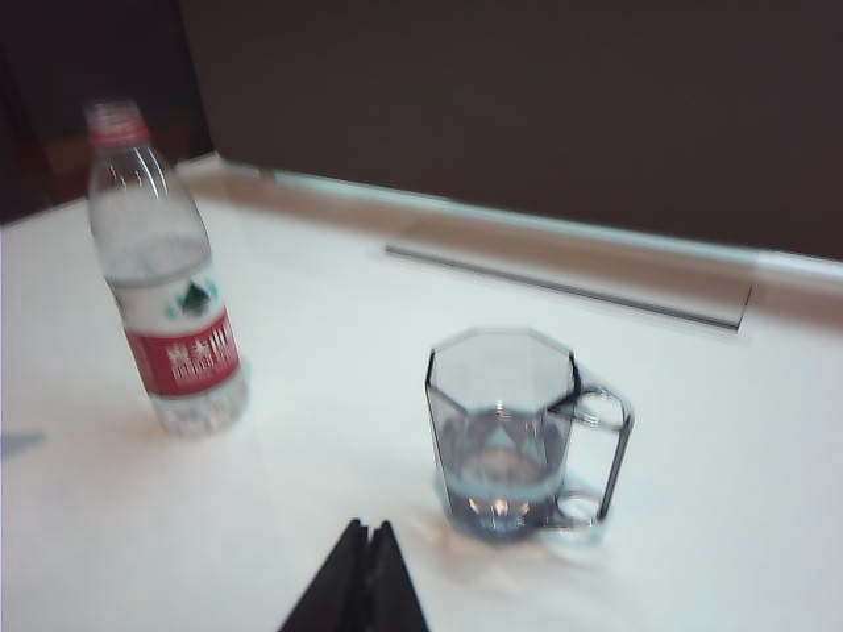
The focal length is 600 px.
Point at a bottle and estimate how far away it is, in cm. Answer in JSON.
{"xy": [148, 229], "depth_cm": 35.3}
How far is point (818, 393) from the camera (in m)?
0.439
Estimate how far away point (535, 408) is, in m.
0.352
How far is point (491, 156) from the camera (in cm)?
70.0
